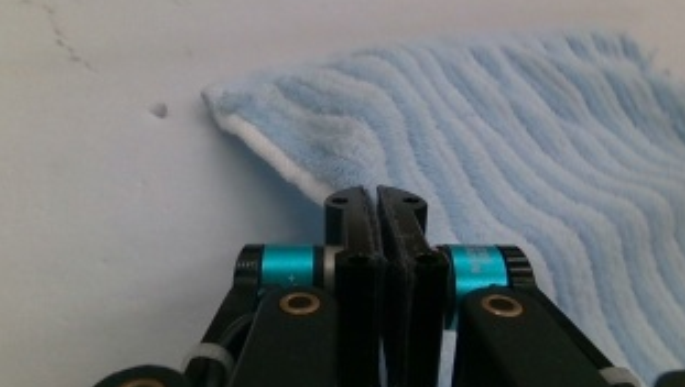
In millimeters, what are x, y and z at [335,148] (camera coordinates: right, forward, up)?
(-2, 144, 13)

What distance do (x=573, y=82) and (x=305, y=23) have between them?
127 millimetres

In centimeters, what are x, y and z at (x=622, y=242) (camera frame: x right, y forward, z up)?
(9.9, 17.2, -1.8)

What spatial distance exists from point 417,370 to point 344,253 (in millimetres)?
23

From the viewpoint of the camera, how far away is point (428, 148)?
0.563 feet

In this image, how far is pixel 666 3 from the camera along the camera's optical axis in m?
0.366

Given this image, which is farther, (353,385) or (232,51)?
(232,51)

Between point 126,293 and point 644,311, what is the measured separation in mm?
156

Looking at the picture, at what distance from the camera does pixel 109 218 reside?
0.126 m

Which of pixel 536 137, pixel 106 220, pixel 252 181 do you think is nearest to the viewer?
pixel 106 220

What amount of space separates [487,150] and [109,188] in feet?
0.429

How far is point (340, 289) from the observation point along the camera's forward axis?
0.079 metres

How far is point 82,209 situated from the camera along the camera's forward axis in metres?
0.126

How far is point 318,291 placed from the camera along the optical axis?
73 mm

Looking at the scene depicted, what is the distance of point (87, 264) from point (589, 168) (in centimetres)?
18.3

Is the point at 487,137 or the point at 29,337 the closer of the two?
the point at 29,337

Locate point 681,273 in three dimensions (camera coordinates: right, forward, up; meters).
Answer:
(0.122, 0.174, -0.029)

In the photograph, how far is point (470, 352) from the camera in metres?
0.069

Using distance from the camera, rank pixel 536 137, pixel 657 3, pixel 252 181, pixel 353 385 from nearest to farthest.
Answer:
pixel 353 385
pixel 252 181
pixel 536 137
pixel 657 3

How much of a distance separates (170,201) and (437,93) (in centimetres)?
11.1

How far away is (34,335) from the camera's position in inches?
4.06

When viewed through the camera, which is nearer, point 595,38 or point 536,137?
point 536,137

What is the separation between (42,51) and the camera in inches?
6.17
